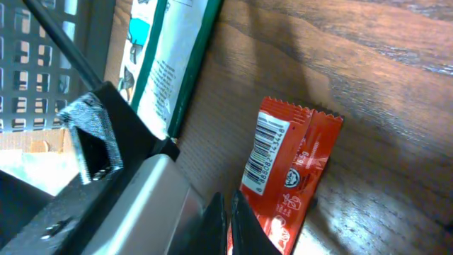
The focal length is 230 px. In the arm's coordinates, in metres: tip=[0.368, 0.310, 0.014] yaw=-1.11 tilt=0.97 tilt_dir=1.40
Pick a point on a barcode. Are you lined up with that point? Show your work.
Barcode: at (271, 126)
Where the gripper would land if lowered straight down: (223, 210)
Error right in the image ≈ 0.008 m
Error up in the image ≈ 0.035 m
Image right, in the arm's axes = (cos(yaw), sin(yaw)) = (cos(-1.11), sin(-1.11)) = (0.445, -0.896)
Image up, in the arm's axes = (-sin(yaw), cos(yaw)) = (0.896, 0.445)
Move = error right · image right + error up · image up = 0.008 · (0.445, -0.896) + 0.035 · (0.896, 0.445) = (0.035, 0.008) m
Goal = tip + move = (0.368, 0.310) + (0.035, 0.008) = (0.403, 0.318) m
Distance to move = √(0.035² + 0.008²) = 0.036 m
Lined up (within 0.02 m)? 0.036 ≥ 0.02, so no
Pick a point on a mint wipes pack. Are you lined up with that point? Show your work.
Mint wipes pack: at (167, 35)
Where the gripper would land if lowered straight down: (223, 210)
Error right in the image ≈ -0.075 m
Error up in the image ≈ 0.105 m
Image right, in the arm's axes = (cos(yaw), sin(yaw)) = (cos(-1.11), sin(-1.11)) = (0.445, -0.896)
Image up, in the arm's axes = (-sin(yaw), cos(yaw)) = (0.896, 0.445)
Move = error right · image right + error up · image up = -0.075 · (0.445, -0.896) + 0.105 · (0.896, 0.445) = (0.061, 0.114) m
Goal = tip + move = (0.368, 0.310) + (0.061, 0.114) = (0.429, 0.424) m
Distance to move = √(0.061² + 0.114²) = 0.129 m
Lined up (within 0.02 m)? 0.129 ≥ 0.02, so no
